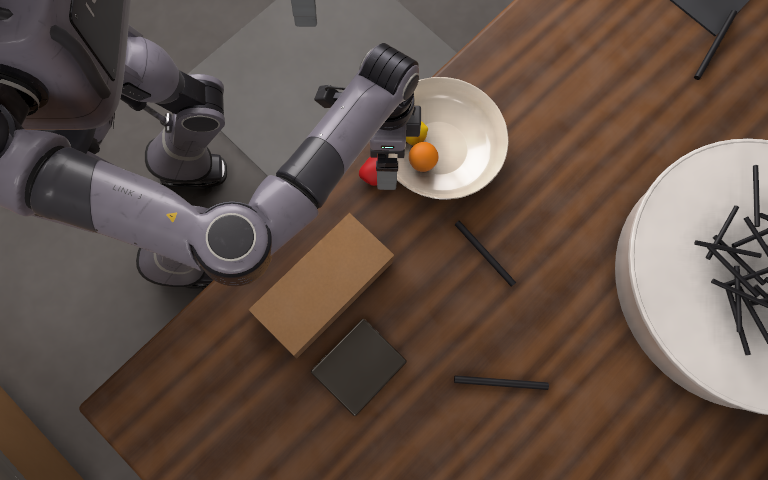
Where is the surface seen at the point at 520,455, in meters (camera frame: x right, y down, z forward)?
(0.213, 0.336, 1.038)

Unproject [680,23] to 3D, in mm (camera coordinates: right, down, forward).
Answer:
(558, -408, 1252)

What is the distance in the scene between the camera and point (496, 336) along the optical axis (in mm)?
1084

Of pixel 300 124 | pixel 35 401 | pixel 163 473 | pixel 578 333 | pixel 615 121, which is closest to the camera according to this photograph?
pixel 163 473

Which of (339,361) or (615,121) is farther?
(615,121)

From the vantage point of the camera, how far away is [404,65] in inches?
31.74

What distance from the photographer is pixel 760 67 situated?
123.6 cm

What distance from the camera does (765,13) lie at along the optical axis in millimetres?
1266

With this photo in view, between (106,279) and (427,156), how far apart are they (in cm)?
116.1

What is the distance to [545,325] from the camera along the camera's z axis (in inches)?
43.00

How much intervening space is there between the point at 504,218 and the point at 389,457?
436mm

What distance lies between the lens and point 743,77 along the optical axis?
4.031 feet

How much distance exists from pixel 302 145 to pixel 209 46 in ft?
4.70

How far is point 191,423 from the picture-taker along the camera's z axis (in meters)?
1.03

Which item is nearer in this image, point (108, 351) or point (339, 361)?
point (339, 361)

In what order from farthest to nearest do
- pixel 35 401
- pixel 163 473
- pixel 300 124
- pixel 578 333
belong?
pixel 300 124 > pixel 35 401 > pixel 578 333 > pixel 163 473

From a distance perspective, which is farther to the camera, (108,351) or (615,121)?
(108,351)

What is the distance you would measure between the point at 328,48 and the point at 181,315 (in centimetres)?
123.6

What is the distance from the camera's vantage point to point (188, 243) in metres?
0.72

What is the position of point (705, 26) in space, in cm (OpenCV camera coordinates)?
(60.3, -40.0, 124.7)

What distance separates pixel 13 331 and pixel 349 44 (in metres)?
1.27

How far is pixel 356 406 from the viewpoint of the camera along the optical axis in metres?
1.03

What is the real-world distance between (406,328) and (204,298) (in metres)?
0.33
